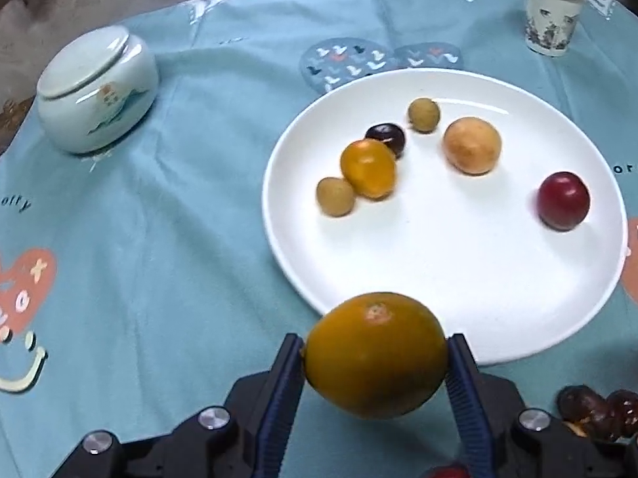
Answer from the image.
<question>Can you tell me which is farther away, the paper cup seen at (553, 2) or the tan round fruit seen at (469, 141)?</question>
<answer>paper cup</answer>
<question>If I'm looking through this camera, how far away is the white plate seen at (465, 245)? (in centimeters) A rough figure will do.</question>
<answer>27</answer>
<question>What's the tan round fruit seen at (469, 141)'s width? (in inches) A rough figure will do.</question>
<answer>2</answer>
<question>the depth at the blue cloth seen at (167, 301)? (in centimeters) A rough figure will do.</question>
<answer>25</answer>
